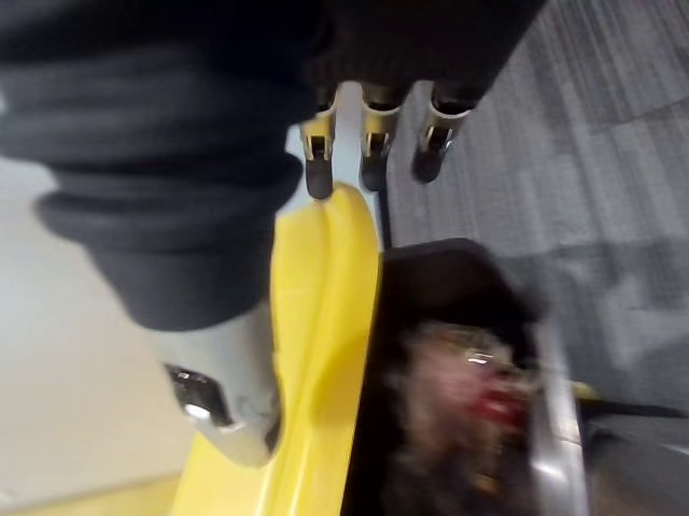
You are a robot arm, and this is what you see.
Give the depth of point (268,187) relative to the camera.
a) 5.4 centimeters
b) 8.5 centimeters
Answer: a) 5.4 centimeters
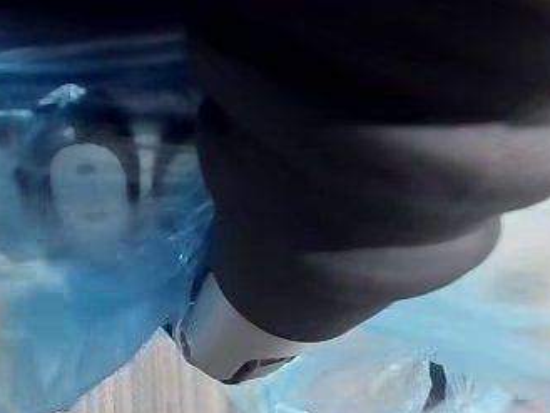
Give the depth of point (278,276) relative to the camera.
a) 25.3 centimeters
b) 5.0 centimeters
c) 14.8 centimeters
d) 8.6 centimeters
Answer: d) 8.6 centimeters
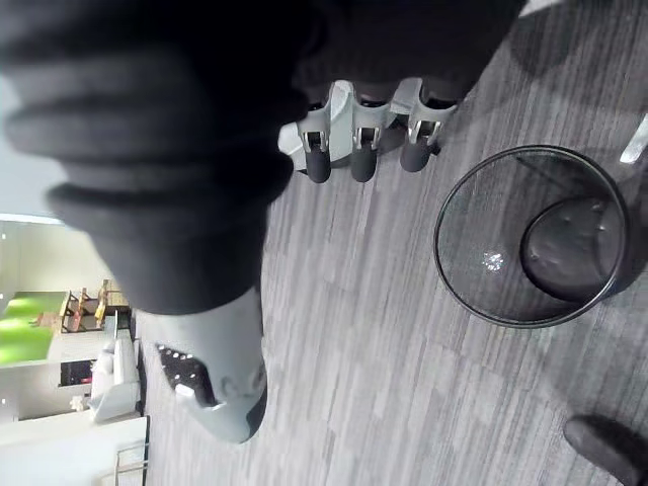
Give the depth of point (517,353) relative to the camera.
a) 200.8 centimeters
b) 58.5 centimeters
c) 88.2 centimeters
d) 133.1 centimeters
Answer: b) 58.5 centimeters
